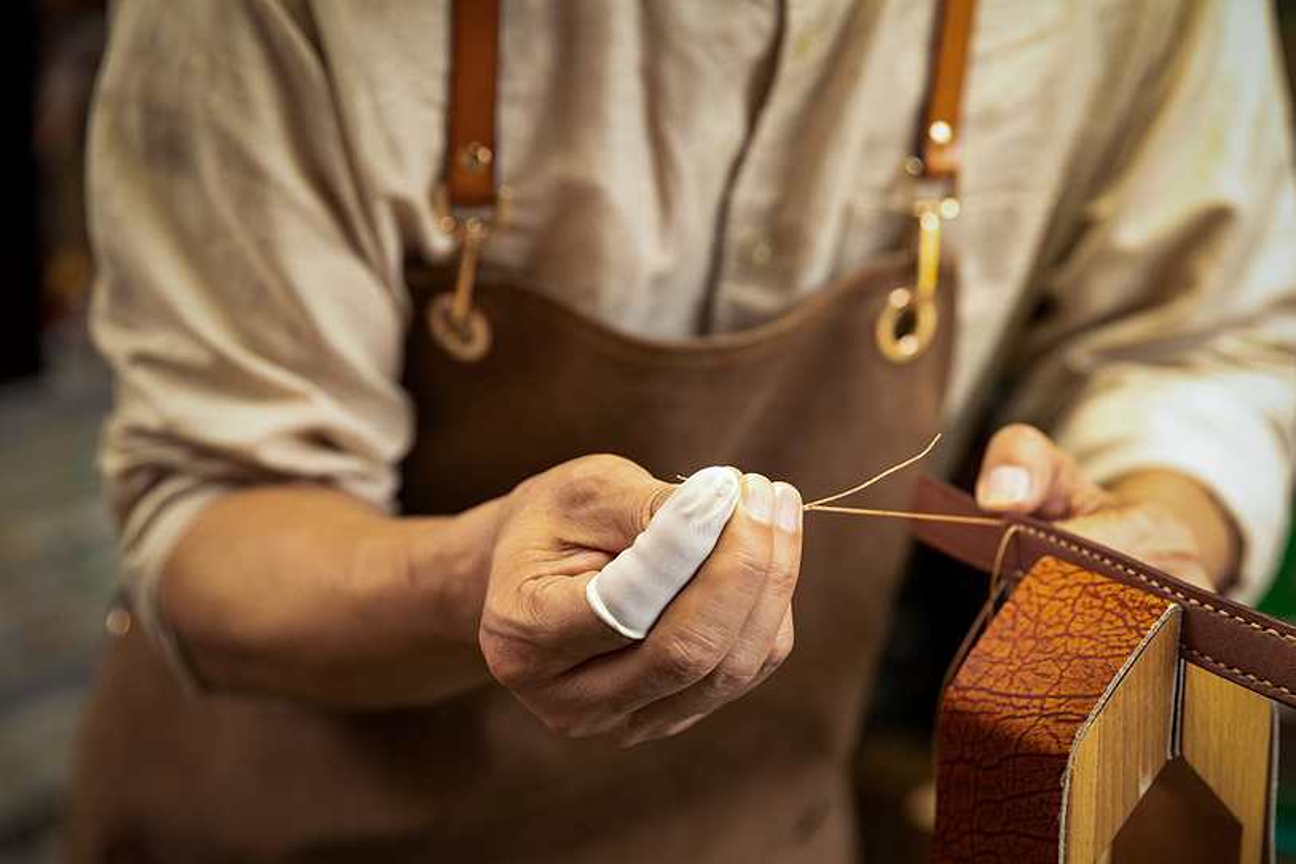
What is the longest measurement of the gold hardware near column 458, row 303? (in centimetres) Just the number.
7.5
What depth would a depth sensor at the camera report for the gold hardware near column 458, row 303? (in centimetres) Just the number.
57.7
